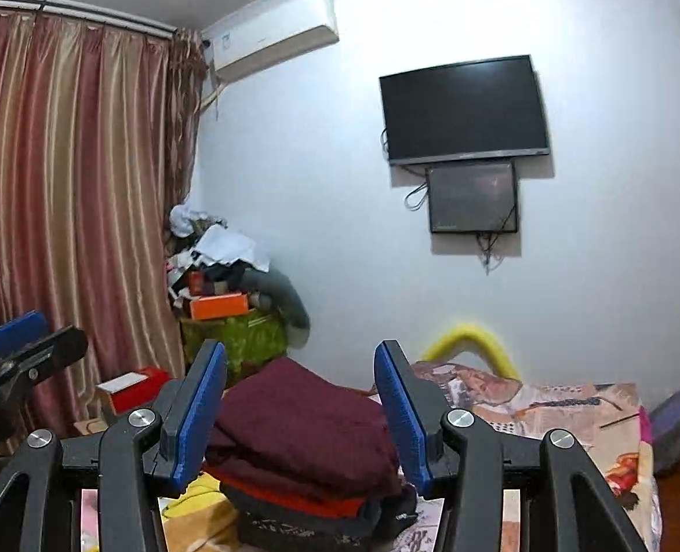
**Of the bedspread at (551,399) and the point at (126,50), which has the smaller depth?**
Should be the bedspread at (551,399).

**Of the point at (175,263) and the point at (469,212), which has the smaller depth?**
Should be the point at (469,212).

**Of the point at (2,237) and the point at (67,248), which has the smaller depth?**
Should be the point at (2,237).

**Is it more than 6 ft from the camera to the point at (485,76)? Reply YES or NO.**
NO

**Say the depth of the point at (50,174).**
It's about 4.0 ft away.

